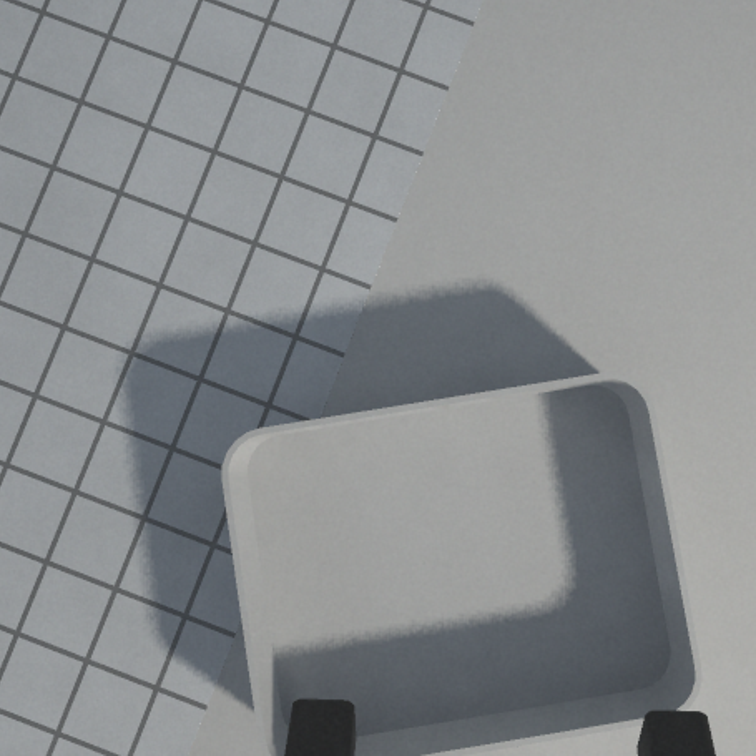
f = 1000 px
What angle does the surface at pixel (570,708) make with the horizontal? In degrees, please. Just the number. 89
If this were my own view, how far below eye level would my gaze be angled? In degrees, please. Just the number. 85
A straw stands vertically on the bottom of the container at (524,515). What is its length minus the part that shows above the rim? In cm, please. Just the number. 3
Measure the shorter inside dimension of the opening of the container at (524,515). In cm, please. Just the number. 10
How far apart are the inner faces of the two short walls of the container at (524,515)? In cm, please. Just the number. 12
